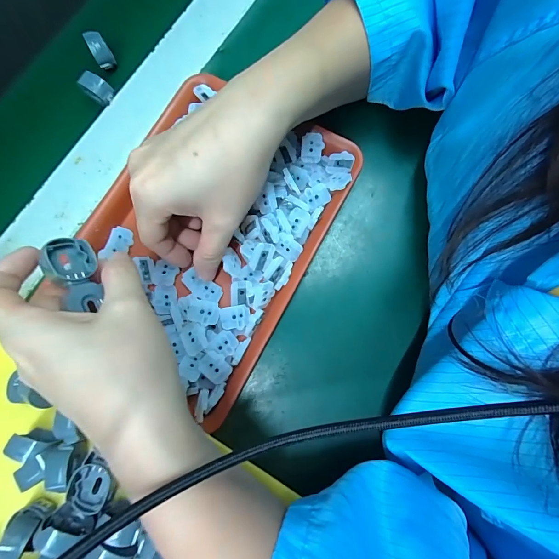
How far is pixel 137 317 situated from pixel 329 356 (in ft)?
0.504

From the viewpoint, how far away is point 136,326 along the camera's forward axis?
0.505 feet

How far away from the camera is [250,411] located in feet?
0.784

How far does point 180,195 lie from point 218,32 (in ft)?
0.692

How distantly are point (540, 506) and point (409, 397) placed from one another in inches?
2.80

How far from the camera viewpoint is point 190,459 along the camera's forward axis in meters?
0.138

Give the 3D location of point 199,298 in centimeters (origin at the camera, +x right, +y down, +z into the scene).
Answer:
(-5.7, 1.3, 23.5)

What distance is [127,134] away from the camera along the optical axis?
0.922 ft

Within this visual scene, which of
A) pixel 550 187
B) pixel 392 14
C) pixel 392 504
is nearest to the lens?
pixel 550 187

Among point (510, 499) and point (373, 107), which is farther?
point (373, 107)

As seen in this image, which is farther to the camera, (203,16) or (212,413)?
(203,16)

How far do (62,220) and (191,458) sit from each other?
8.78 inches

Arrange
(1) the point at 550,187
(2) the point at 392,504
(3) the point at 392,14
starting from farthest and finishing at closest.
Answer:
(3) the point at 392,14 > (2) the point at 392,504 > (1) the point at 550,187

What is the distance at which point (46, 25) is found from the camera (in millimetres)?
781

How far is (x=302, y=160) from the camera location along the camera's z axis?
26.0 centimetres

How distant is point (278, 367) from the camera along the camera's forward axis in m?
0.256

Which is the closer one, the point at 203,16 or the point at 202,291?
the point at 202,291

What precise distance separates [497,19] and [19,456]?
38.9 cm

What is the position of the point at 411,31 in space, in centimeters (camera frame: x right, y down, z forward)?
(8.2, -15.4, 20.4)

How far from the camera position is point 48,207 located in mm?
267

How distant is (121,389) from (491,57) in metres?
0.269

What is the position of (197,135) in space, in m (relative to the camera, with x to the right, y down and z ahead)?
(-0.044, -0.078, 0.178)

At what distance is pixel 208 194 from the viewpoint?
0.187 metres
